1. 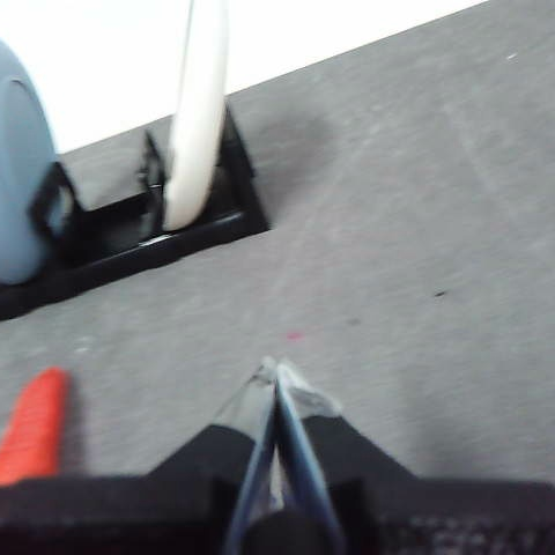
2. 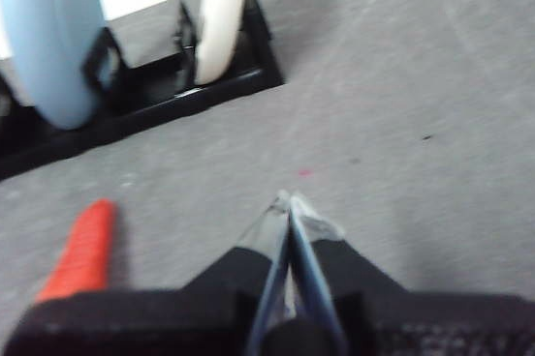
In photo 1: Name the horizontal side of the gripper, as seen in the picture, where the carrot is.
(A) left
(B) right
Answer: (A) left
